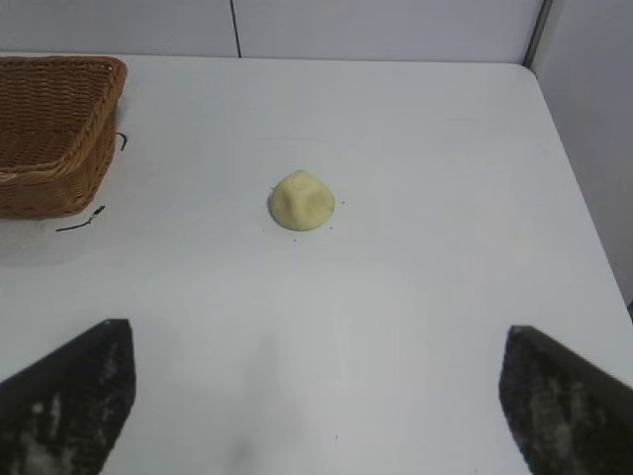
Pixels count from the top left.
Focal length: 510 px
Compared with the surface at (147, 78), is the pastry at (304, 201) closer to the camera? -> Yes
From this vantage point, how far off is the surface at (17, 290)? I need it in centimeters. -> 44.8 cm
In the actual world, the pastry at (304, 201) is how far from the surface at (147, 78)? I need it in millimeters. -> 341 mm
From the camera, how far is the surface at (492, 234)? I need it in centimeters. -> 47.5 cm
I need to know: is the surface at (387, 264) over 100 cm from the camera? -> No
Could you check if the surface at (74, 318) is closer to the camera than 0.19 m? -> No
